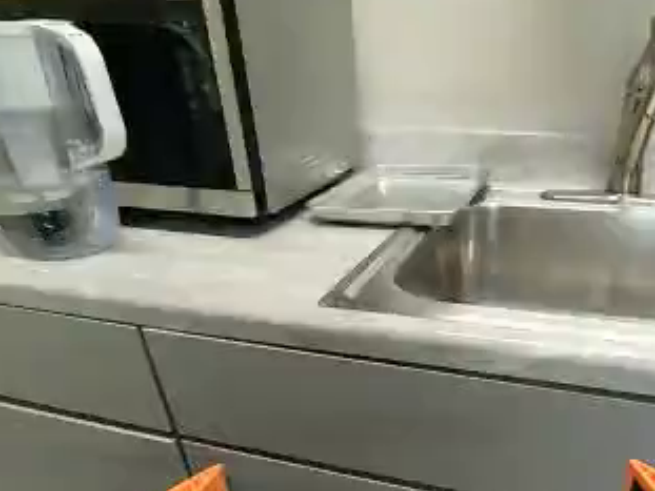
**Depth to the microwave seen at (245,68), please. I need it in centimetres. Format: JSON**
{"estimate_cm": 67}

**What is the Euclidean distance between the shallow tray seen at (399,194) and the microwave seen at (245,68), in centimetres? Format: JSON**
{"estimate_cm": 32}

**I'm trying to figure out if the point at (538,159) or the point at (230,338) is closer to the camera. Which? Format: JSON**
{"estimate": "point at (230,338)"}

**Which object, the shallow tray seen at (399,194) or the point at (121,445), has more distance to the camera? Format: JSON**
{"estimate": "shallow tray seen at (399,194)"}

